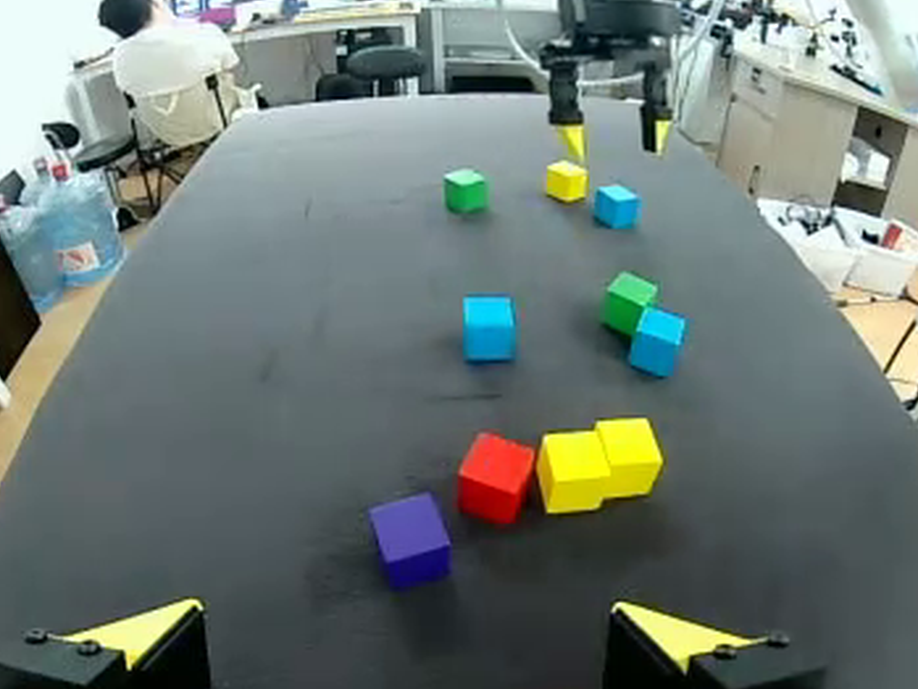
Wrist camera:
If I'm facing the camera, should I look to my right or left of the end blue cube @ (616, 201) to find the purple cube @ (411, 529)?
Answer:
right
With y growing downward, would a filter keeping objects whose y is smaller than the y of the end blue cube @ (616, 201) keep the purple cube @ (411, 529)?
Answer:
no
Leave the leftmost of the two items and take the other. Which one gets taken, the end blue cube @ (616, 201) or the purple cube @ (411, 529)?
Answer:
the end blue cube
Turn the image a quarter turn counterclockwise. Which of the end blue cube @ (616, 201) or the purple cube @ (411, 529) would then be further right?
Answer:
the purple cube
